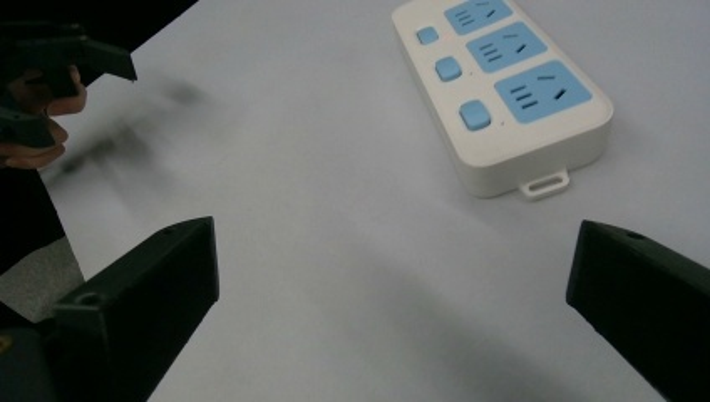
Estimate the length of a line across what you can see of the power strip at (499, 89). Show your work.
True size: about 7.2 cm
Edges: (436, 118), (569, 59)
Size in pixels = sqrt((569 - 436)^2 + (118 - 59)^2) = 145 px
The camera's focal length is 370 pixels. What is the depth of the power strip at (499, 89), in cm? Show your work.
Distance = focal length * true size / size in pixels = 370 * 7.2 / 145 = 18.4 cm
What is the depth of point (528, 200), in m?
0.180
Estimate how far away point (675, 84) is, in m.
0.184
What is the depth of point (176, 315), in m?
0.075
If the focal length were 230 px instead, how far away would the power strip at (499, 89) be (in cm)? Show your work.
Distance = focal length * true size / size in pixels = 230 * 7.2 / 145 = 11.4 cm
